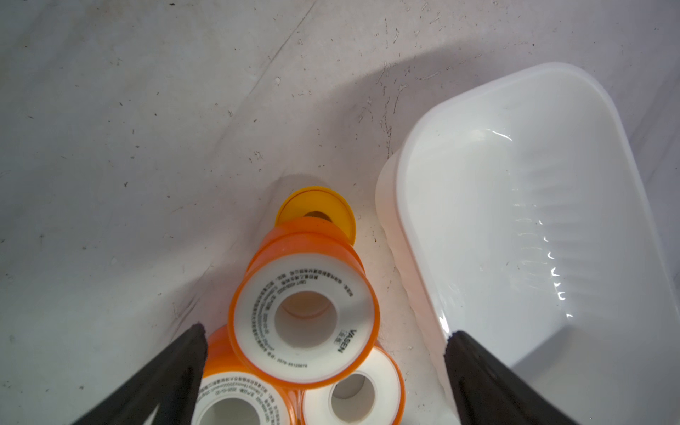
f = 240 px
what depth is the spot at pixel x=72, y=376 at Answer: ~151 mm
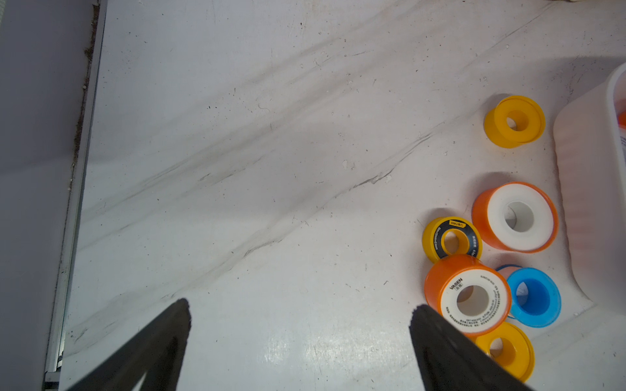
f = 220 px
what depth is the spot at pixel x=90, y=29 at Answer: ~376 mm
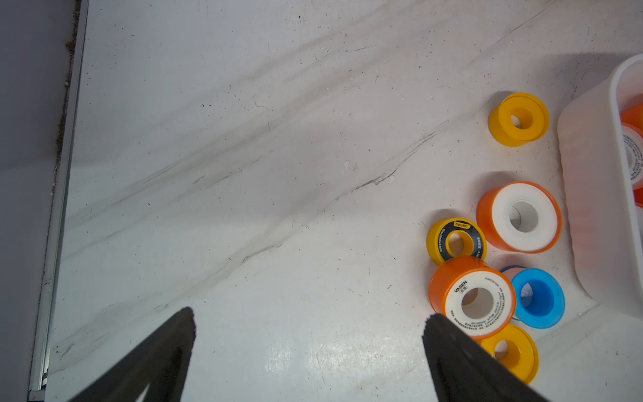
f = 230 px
what depth is the spot at pixel x=548, y=290 at Answer: ~237 mm
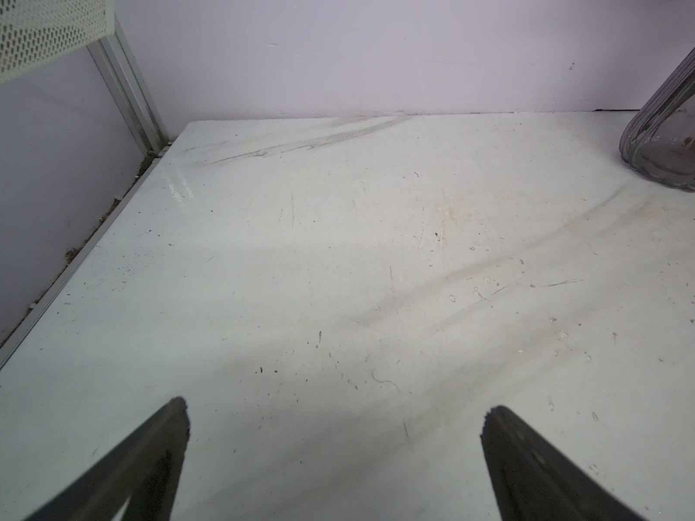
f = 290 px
what depth is the spot at pixel x=123, y=378 at Answer: ~180 mm
